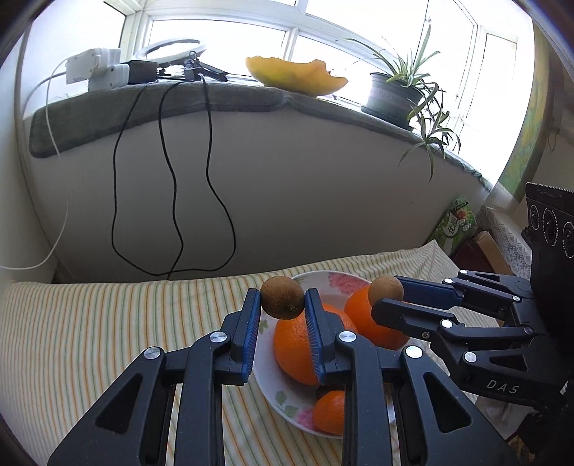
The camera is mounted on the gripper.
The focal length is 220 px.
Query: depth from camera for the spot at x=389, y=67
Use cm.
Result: 35.3 cm
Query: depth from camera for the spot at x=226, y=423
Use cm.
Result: 12.9 cm
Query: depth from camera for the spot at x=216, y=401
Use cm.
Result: 5.1 cm
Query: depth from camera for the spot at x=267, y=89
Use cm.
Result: 26.4 cm
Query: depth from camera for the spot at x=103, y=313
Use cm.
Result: 16.4 cm
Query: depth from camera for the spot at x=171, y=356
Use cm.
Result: 6.8 cm
